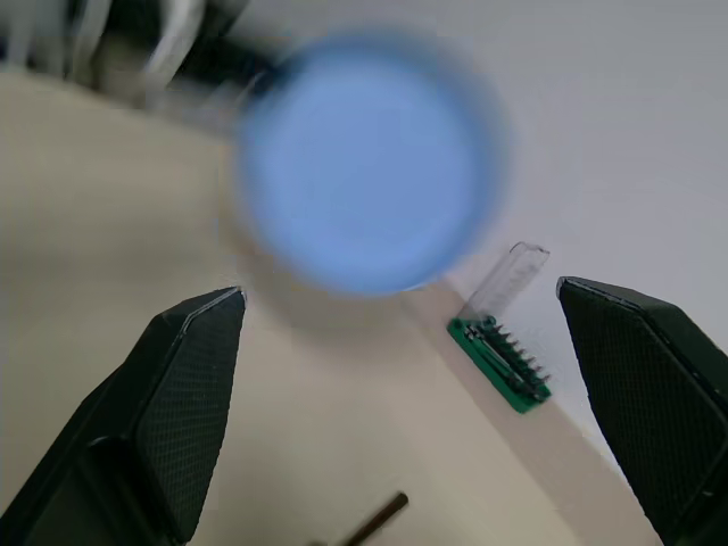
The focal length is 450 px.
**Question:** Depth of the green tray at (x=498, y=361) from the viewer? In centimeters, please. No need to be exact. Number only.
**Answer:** 59

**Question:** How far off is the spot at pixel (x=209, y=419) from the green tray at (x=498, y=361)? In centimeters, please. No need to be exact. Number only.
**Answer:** 56

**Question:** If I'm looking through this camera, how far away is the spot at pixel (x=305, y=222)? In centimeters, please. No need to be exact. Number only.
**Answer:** 33

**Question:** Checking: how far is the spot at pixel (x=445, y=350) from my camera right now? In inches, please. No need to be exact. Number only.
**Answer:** 23

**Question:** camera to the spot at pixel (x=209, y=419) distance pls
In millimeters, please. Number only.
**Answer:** 79

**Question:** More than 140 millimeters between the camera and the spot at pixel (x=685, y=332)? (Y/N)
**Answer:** N.

